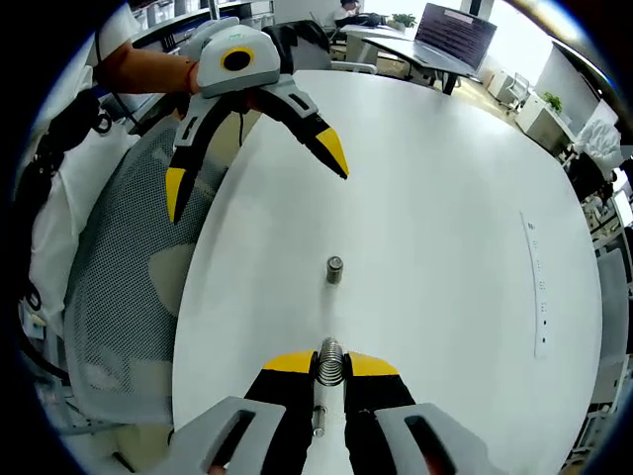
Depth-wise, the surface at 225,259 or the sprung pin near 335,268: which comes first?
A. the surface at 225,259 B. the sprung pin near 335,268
B
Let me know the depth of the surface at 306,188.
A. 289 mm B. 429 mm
A
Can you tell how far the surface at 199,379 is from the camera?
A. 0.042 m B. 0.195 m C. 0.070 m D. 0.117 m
B
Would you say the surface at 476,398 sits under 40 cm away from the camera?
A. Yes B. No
A
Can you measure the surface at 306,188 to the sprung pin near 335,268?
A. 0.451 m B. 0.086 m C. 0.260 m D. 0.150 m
D
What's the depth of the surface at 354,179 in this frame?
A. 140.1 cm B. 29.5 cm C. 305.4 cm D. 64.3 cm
B
